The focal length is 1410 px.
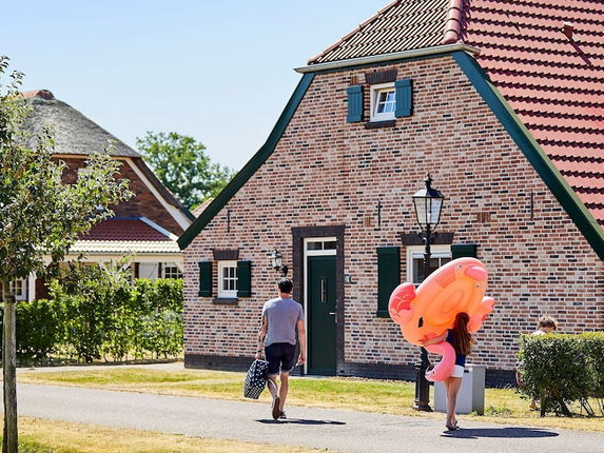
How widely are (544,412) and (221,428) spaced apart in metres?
4.21

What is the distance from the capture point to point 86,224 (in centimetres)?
1580

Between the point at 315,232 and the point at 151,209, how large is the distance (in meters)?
26.3

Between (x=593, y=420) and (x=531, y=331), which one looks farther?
(x=531, y=331)

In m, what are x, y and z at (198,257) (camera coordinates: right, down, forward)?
(-2.12, 0.64, 28.97)

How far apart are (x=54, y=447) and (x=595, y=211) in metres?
10.3

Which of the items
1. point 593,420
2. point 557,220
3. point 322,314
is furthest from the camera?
point 322,314

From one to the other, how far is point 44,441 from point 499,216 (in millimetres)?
10044

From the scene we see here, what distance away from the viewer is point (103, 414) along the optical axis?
61.5 feet

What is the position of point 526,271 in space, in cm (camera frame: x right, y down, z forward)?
(365, 73, 2289)

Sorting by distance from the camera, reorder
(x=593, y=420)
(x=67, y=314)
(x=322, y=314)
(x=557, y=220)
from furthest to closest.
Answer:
1. (x=67, y=314)
2. (x=322, y=314)
3. (x=557, y=220)
4. (x=593, y=420)

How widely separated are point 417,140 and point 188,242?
21.2 feet

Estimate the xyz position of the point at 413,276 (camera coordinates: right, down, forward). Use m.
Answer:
(1.96, 0.88, 24.74)

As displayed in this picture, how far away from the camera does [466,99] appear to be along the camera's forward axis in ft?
78.6

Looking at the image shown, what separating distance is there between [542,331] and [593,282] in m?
2.21

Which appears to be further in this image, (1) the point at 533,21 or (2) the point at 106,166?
(1) the point at 533,21

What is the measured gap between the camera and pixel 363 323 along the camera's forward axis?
83.9ft

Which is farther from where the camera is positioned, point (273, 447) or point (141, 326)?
point (141, 326)

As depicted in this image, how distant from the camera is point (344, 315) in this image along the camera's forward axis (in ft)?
85.0

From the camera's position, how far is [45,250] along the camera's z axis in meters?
15.6

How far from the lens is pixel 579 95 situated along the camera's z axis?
2452 cm

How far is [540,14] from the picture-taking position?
2600cm

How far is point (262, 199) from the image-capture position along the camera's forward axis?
90.7ft
